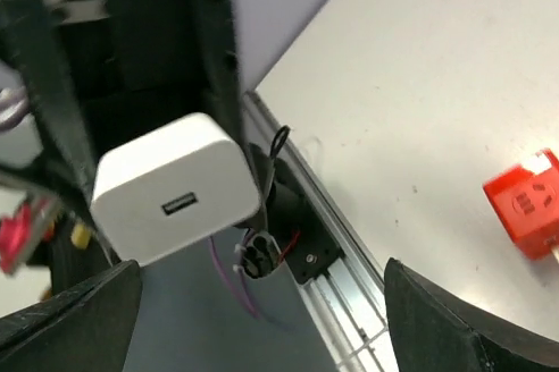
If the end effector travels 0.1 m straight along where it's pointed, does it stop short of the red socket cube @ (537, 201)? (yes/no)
Yes.
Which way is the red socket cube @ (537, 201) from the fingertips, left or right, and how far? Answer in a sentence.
The off-center distance of the red socket cube @ (537, 201) from the gripper centerline is 0.207 m right.
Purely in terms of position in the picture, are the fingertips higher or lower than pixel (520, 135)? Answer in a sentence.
In the picture, the fingertips appear lower than pixel (520, 135).
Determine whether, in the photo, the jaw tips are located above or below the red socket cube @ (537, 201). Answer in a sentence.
In the photo, the jaw tips are below the red socket cube @ (537, 201).
